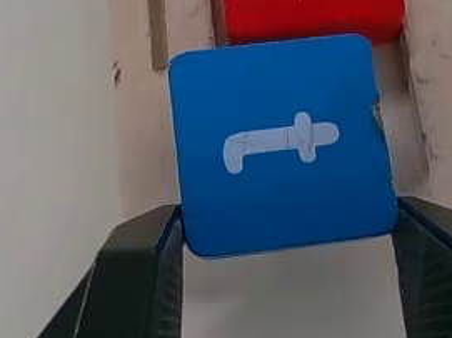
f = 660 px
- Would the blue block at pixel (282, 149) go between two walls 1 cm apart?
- No
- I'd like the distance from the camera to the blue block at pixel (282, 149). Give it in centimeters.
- 9.3 cm
